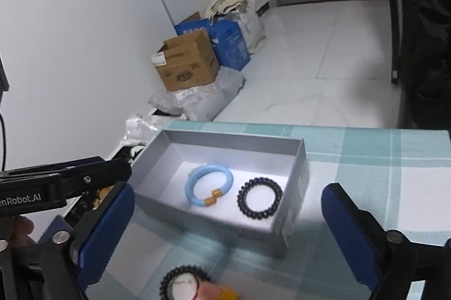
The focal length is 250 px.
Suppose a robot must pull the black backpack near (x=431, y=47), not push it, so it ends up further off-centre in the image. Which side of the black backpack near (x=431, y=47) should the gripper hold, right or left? right
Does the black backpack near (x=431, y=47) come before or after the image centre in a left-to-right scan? after
